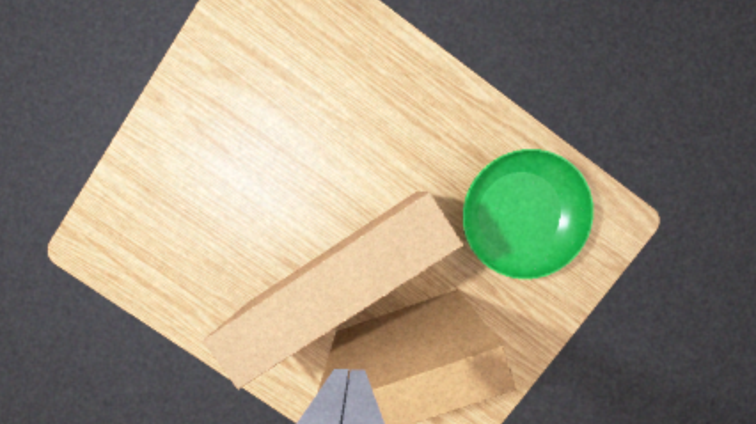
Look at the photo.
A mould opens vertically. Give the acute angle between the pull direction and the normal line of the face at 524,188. 0°
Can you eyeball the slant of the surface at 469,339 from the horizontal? 90°
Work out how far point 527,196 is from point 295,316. 232mm
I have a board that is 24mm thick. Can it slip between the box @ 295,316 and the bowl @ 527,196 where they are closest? no
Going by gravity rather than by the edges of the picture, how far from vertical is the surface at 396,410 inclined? 90°
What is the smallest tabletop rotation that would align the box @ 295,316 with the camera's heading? 53°
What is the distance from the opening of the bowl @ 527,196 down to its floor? 23mm
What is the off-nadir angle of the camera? 3°
